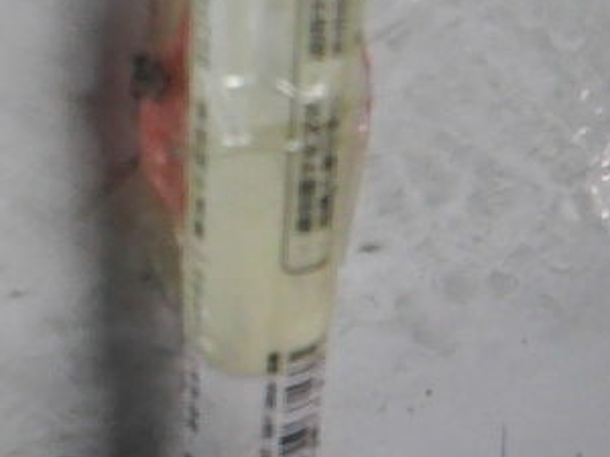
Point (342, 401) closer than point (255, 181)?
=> No
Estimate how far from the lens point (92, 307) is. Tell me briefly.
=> Maybe 4.5 in.
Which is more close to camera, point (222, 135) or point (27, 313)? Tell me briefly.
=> Point (222, 135), by the look of it.
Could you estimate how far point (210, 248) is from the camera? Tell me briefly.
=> 3.5 in, roughly.
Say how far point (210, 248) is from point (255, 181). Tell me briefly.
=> Around 0.3 in.
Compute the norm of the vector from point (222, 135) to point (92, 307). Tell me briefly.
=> My estimate is 1.5 in.
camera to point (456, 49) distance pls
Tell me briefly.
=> Roughly 5.4 in from the viewpoint.
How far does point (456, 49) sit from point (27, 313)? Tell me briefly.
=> Approximately 2.6 in.
